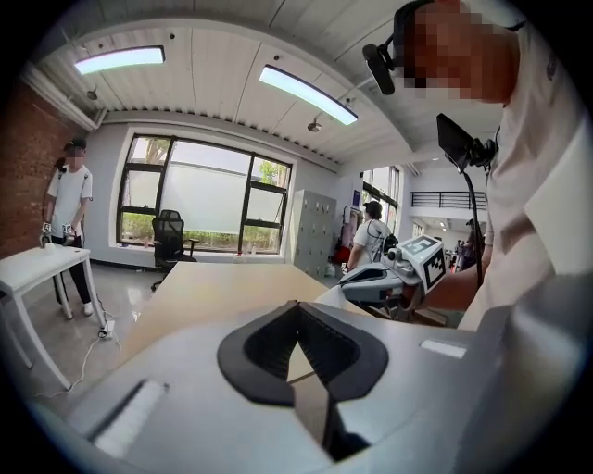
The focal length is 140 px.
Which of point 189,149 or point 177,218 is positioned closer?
point 177,218

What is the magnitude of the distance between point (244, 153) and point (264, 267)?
2.79 m

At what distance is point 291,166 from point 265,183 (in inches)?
33.03

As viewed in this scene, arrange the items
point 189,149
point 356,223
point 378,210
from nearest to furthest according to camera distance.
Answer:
point 378,210
point 189,149
point 356,223

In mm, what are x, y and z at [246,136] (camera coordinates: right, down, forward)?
(-963, -1945, 2393)

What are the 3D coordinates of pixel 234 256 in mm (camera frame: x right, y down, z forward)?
(-1173, 468, 2579)

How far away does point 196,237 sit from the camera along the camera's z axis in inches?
103.91

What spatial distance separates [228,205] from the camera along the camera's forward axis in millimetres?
2845

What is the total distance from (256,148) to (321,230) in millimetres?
2320

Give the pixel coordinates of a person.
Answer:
(69,199)

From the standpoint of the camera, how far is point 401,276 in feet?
0.65

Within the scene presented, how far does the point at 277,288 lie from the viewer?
34.05 inches

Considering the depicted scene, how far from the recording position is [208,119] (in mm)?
1941

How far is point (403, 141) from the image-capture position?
1684 millimetres

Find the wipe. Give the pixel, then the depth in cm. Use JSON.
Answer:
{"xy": [329, 298], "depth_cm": 21.6}

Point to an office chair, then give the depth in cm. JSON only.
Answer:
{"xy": [168, 232], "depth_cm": 177.8}

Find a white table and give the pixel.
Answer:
(37, 265)

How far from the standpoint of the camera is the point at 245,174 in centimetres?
292.1

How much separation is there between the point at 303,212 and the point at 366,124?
2.00 metres

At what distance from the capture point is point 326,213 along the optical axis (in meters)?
3.10
